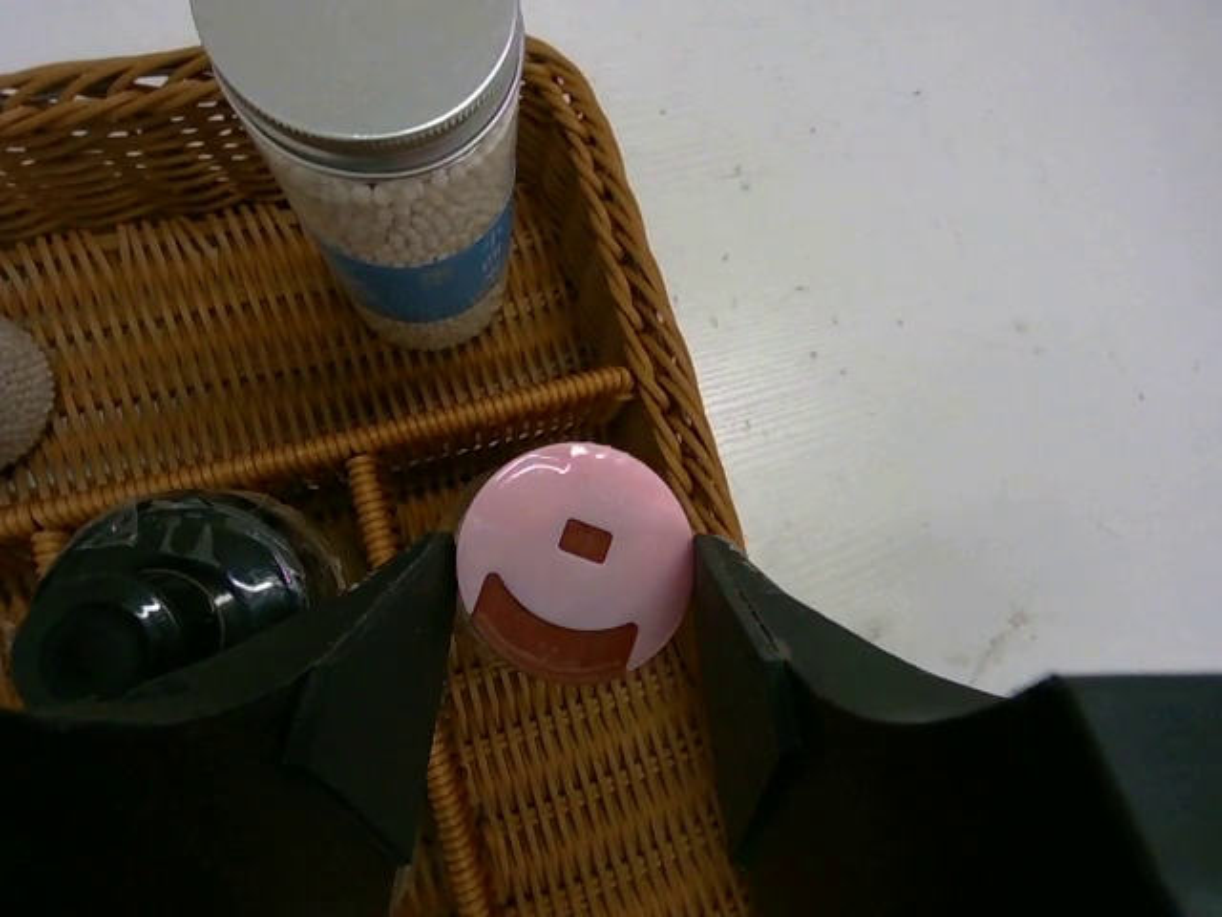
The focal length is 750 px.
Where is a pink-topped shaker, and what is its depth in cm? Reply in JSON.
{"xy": [575, 535], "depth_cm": 14.1}
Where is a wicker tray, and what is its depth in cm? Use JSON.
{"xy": [214, 363], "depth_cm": 26.2}
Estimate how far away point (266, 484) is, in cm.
21.5
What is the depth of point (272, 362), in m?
0.267
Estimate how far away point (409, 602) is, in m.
0.105
